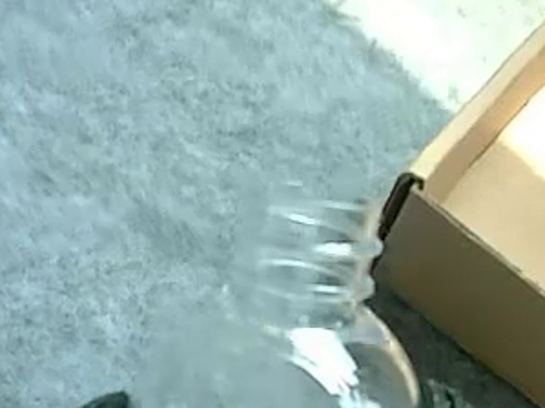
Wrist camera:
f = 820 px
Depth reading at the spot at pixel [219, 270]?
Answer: 224 millimeters.
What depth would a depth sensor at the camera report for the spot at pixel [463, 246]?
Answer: 196 millimeters.
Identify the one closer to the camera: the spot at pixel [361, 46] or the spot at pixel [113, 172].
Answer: The spot at pixel [113, 172].
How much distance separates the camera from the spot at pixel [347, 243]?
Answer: 117 millimeters.
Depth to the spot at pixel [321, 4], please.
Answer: 299 millimeters.
